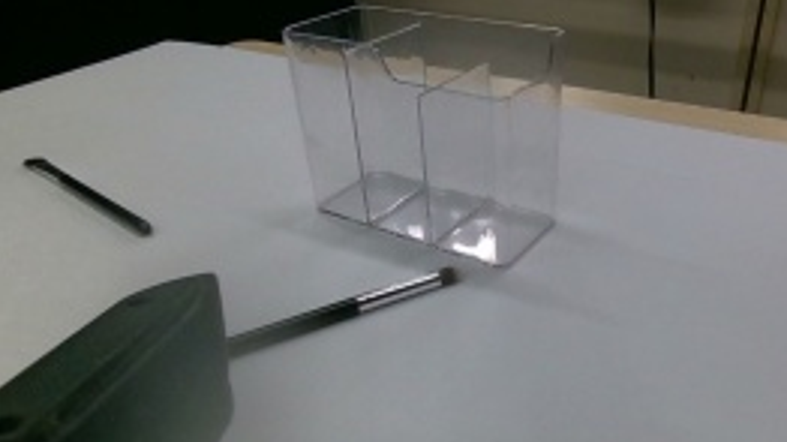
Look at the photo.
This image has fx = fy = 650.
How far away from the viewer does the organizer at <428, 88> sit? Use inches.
Looks like 11.1 inches.
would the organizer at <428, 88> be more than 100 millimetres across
yes
